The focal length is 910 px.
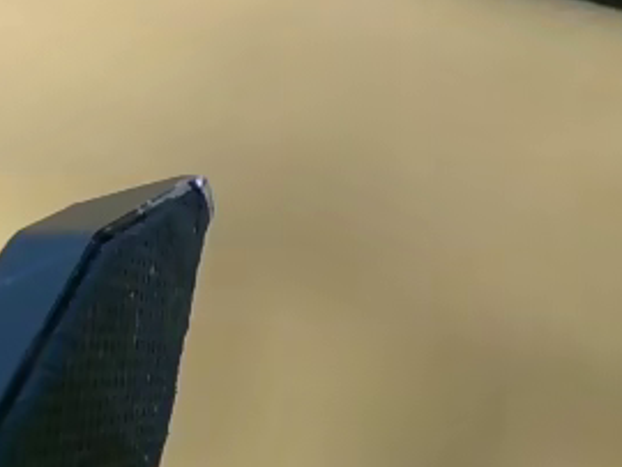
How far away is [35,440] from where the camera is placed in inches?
2.59

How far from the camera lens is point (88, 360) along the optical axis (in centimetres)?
7.3

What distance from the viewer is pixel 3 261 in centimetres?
7.6

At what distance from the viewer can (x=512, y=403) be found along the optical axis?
5.02 inches

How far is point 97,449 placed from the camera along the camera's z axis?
0.07 meters

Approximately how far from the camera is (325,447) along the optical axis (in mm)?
124

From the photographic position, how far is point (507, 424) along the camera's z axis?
0.13m
